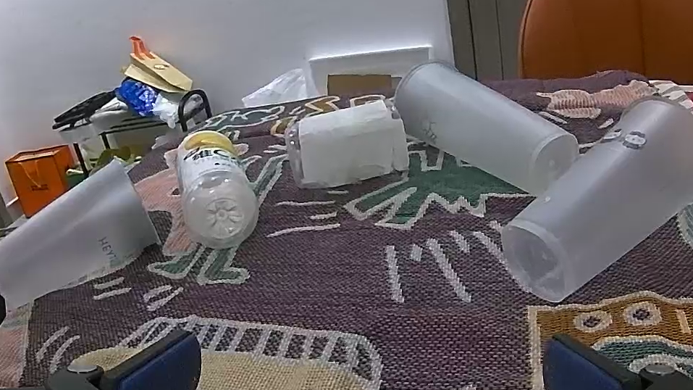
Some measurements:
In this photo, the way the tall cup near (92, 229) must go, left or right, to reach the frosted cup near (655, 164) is right.
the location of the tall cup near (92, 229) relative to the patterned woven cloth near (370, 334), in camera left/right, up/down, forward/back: 22 cm to the left, 6 cm up and 9 cm forward
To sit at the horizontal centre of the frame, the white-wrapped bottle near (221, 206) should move right.
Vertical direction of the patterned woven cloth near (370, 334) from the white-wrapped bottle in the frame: down
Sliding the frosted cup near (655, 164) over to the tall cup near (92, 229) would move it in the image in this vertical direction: down.
